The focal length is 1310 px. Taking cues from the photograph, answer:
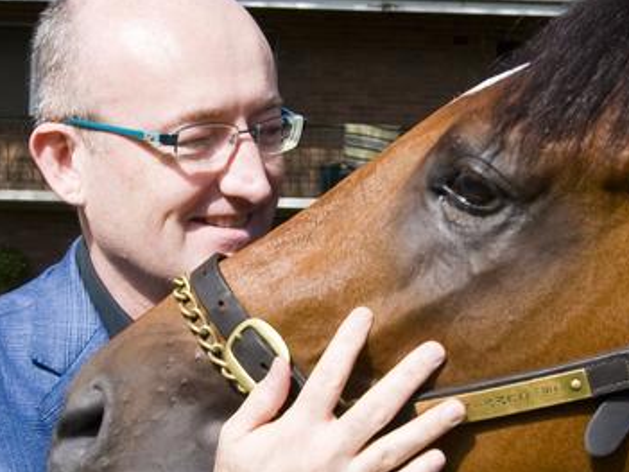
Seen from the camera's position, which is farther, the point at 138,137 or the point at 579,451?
the point at 138,137

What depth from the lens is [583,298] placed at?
181cm

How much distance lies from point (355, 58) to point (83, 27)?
57.4 feet

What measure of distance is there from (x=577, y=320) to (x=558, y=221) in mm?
138

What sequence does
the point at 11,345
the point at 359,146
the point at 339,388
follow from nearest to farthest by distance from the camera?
the point at 339,388, the point at 11,345, the point at 359,146

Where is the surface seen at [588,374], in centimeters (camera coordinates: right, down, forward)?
(37, 19, 180)

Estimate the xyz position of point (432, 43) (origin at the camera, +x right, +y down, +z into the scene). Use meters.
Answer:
(1.75, -2.84, 19.70)

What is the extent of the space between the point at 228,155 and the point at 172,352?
47 cm

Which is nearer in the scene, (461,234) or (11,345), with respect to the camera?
(461,234)

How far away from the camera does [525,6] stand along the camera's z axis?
730 inches

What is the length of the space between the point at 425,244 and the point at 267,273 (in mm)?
231

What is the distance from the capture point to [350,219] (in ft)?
6.18

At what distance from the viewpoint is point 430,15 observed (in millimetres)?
19212

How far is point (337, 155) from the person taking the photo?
61.8 ft

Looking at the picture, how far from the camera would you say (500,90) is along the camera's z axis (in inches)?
73.4

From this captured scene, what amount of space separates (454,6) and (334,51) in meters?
2.02

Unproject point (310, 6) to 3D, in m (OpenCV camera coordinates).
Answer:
(-0.05, -3.18, 18.42)

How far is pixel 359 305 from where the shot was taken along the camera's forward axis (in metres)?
1.84

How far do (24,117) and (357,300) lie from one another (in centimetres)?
1760

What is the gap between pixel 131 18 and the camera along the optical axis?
223 cm

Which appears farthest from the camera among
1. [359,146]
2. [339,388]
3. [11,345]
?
[359,146]

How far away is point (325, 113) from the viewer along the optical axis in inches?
765
